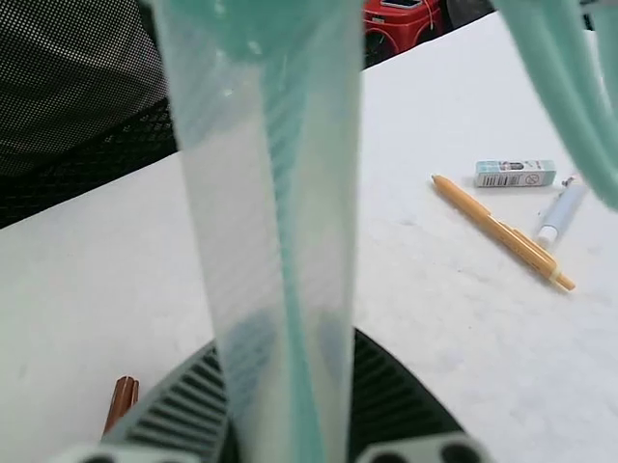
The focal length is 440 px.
Please work out how wide the small teal-printed box at [515, 174] is. ~1.7 cm
What's the range from the camera to the white-and-grey pen at [560, 215]? ~28.1 cm
Between the orange pen at [503, 232] and the white-and-grey pen at [560, 215], what's the distance? ~4.1 cm
